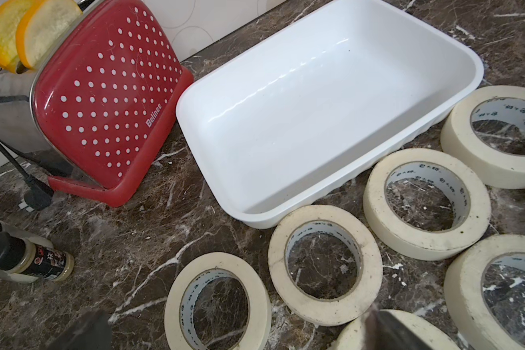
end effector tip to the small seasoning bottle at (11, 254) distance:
0.352 m
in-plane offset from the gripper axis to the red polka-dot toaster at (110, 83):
left: 0.166 m, up: 0.025 m
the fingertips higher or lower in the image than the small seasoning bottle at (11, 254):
lower
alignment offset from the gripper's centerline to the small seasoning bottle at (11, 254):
left: 0.268 m, down: 0.139 m
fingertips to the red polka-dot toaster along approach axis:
0.303 m
